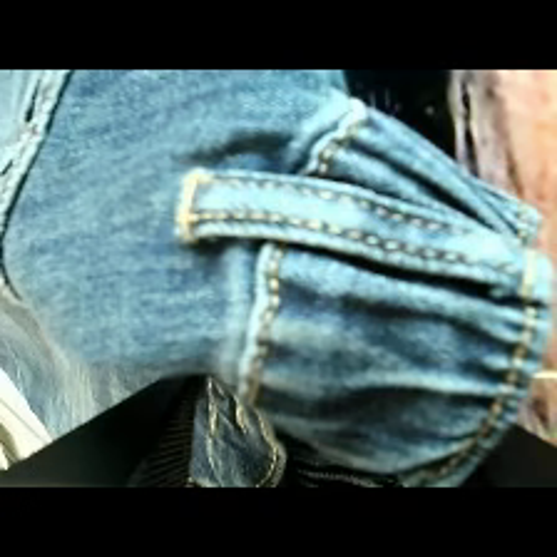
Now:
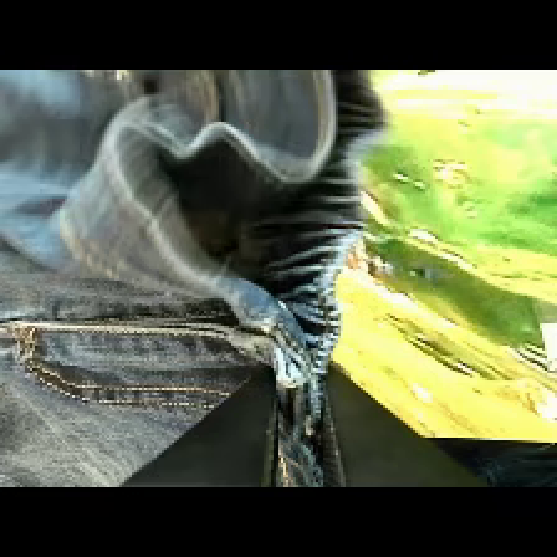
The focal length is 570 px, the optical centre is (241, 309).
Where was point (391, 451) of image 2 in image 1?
on the gripper
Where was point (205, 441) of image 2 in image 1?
on the gripper
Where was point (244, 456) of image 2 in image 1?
on the gripper
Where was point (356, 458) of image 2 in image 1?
on the gripper
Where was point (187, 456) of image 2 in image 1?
on the gripper
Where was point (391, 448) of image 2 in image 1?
on the gripper
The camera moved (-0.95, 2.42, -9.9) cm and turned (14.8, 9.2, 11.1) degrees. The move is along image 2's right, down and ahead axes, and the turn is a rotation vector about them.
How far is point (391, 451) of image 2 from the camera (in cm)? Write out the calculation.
Match in image 1: it moves with the camera, so can't triangulate
Depth ≈ 11.0 cm
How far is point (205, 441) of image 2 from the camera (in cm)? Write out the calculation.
Match in image 1: it moves with the camera, so can't triangulate
Depth ≈ 11.4 cm
